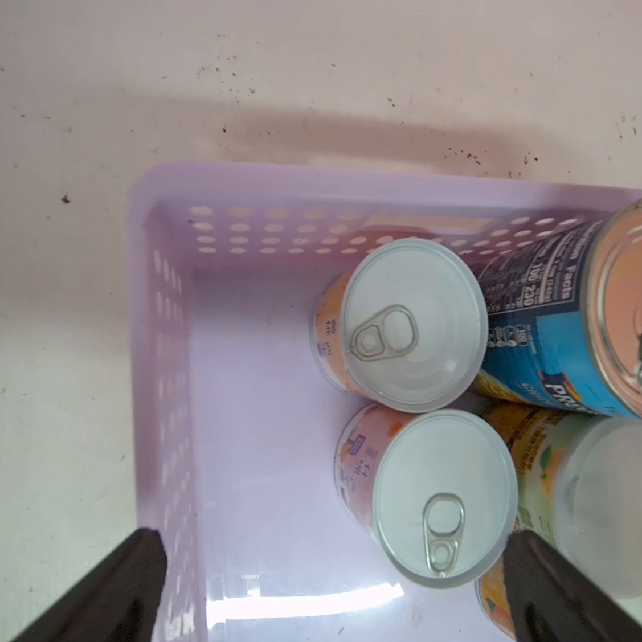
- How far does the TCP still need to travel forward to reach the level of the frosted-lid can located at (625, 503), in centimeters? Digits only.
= 5.9
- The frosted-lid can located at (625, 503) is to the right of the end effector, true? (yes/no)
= Yes
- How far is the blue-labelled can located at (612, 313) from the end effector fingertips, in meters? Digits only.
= 0.131
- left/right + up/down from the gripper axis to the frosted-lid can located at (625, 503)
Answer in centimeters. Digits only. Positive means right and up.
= 13.1, -5.2
